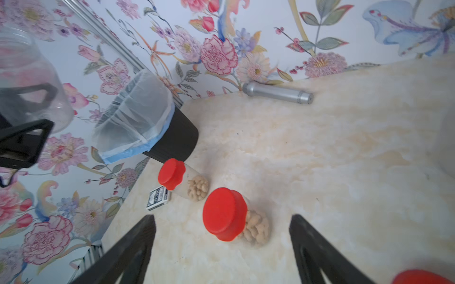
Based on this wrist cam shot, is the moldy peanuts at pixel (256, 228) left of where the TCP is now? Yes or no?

No.

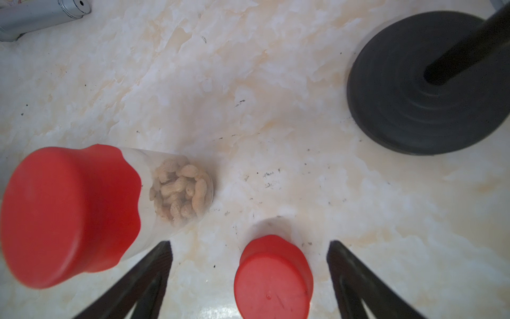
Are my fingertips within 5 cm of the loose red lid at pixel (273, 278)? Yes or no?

No.

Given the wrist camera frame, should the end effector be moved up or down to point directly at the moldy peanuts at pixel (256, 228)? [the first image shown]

Down in the wrist-cam view.

